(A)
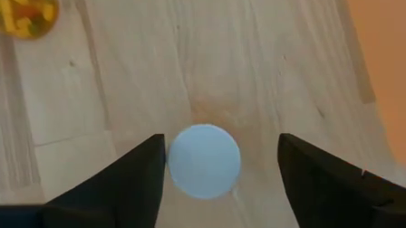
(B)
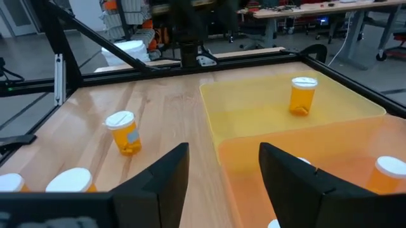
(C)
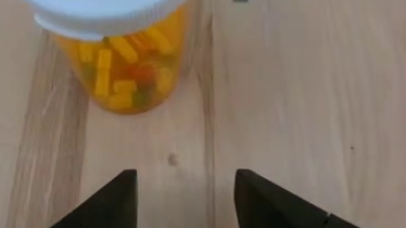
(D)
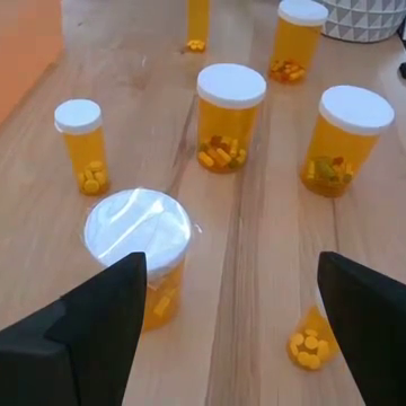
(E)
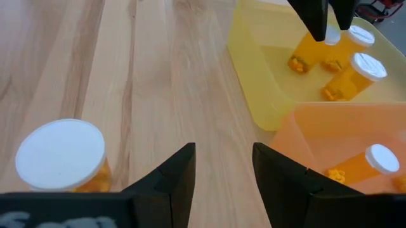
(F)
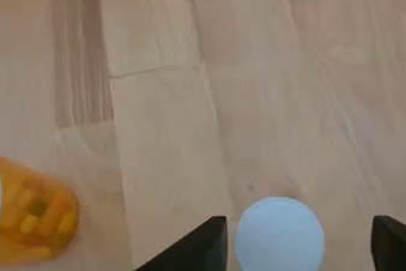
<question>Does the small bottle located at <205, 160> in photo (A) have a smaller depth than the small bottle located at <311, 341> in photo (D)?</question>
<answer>Yes.</answer>
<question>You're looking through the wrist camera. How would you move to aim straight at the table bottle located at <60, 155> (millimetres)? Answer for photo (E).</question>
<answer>Left: 95mm, down: 8mm.</answer>
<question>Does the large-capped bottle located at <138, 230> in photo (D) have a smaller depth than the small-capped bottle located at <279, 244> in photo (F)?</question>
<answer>No.</answer>
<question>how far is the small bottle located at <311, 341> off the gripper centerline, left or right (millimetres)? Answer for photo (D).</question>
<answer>Right: 46mm.</answer>
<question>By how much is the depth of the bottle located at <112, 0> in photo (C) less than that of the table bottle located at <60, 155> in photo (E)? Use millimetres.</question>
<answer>46mm.</answer>
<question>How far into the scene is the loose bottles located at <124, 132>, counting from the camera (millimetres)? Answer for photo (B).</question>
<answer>327mm.</answer>
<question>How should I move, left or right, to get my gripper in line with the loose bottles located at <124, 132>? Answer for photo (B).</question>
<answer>Left.</answer>
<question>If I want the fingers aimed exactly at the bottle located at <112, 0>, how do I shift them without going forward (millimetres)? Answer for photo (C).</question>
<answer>Left: 19mm, up: 54mm.</answer>
